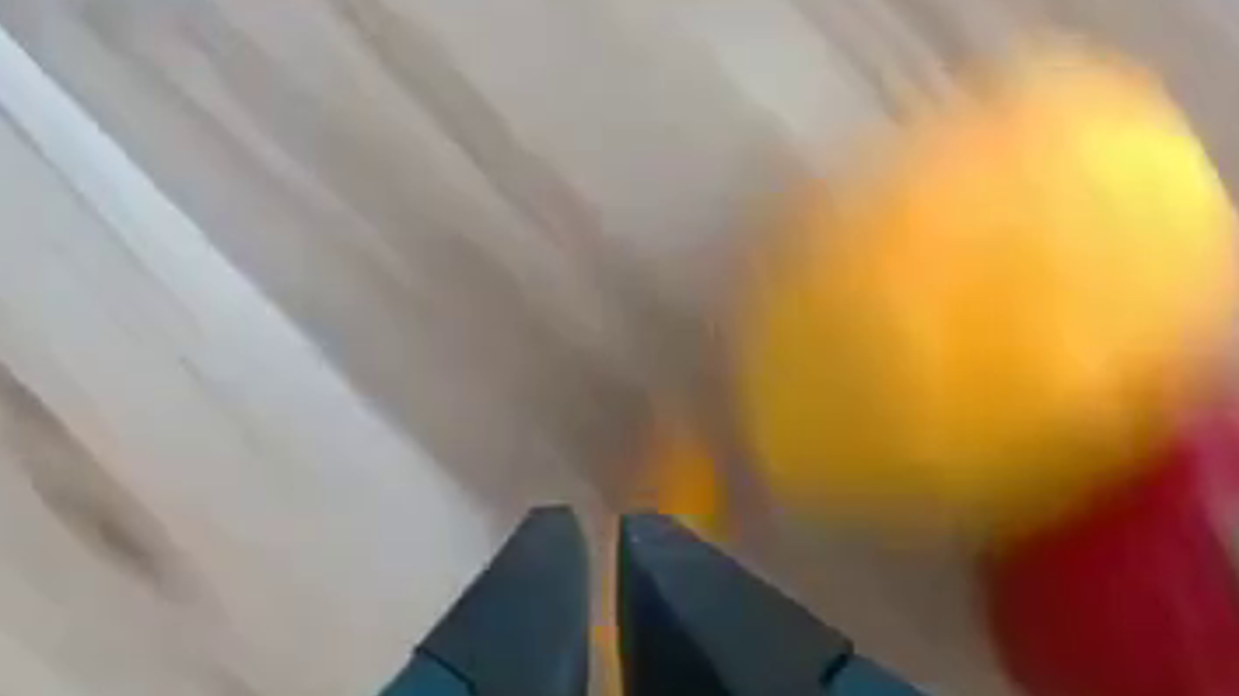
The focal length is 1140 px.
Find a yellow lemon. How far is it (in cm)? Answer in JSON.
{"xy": [992, 323], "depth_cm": 15.7}
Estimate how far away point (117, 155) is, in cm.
20.8
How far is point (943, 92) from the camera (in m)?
0.205
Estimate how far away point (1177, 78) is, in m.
0.204
